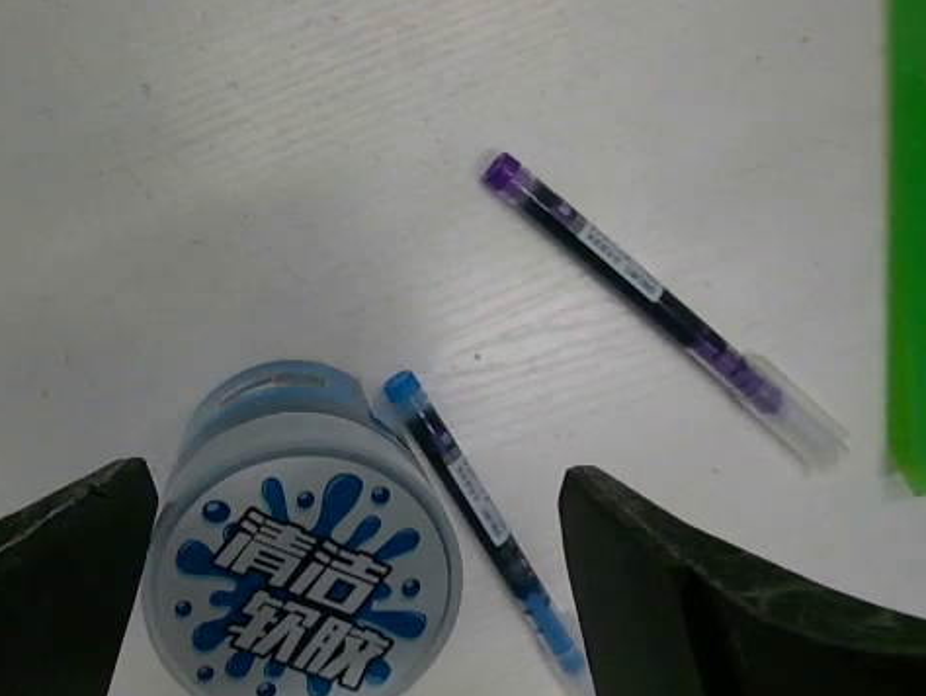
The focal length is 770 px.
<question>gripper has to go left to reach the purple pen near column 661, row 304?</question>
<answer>No.</answer>
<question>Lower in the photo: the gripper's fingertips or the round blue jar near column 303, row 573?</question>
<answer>The round blue jar near column 303, row 573.</answer>
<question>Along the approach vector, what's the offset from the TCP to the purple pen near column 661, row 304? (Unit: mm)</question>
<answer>79</answer>
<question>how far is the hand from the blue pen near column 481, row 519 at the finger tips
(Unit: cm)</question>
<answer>8.8</answer>
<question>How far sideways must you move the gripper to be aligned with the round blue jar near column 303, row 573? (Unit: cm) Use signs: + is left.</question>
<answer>1.0</answer>
